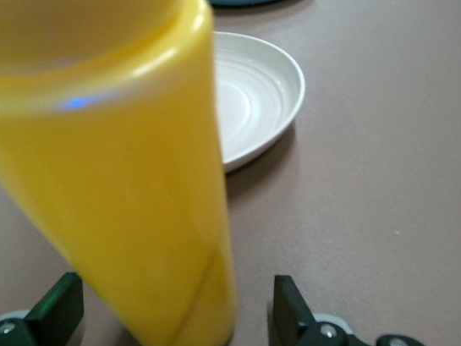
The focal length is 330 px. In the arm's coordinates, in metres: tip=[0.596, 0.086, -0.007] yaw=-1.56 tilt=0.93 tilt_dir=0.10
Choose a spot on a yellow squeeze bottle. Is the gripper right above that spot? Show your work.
Yellow squeeze bottle: at (71, 64)
Going straight down, the gripper lands at: (181, 282)
Offset right in the picture ≈ -0.002 m
Offset up in the picture ≈ -0.013 m (measured in the arm's xy plane; from this camera angle, the point appears above the landing spot)
Picture right, in the arm's axes = (cos(yaw), sin(yaw)) = (cos(-1.56), sin(-1.56)) = (0.011, -1.000)
Picture up, in the arm's axes = (-sin(yaw), cos(yaw)) = (1.000, 0.011)
Move = offset right * picture right + offset up * picture up = -0.002 * (0.011, -1.000) + (-0.013) * (1.000, 0.011) = (-0.013, 0.002) m
New position = tip + move = (0.596, 0.086) + (-0.013, 0.002) = (0.583, 0.088) m
Distance to move = sqrt((-0.013)^2 + 0.002^2) = 0.013 m
Lined up (within 0.02 m)? 0.013 < 0.02, so yes
